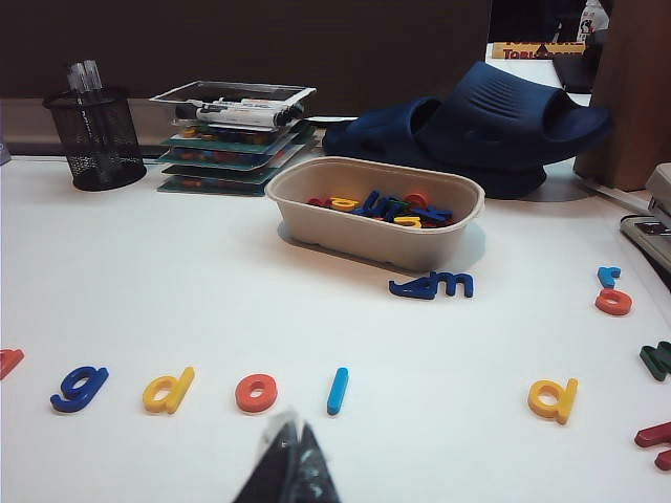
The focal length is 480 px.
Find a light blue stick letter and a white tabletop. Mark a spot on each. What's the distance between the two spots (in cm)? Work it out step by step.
Light blue stick letter: pixel (338, 390), depth ≈ 28.1 cm
White tabletop: pixel (156, 283), depth ≈ 39.2 cm
Gap in the image plane ≈ 15.9 cm
Depth gap = 39.2 - 28.1 = 11.1 cm
Distance = √(gap in the image plane² + depth gap²) = √(15.9² + 11.1²) = 19.4 cm
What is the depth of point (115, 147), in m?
0.558
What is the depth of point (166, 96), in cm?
57.8
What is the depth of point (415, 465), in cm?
24.5
